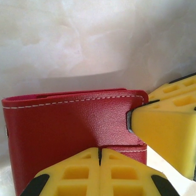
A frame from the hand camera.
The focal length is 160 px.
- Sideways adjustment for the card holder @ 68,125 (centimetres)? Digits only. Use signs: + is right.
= -1.7
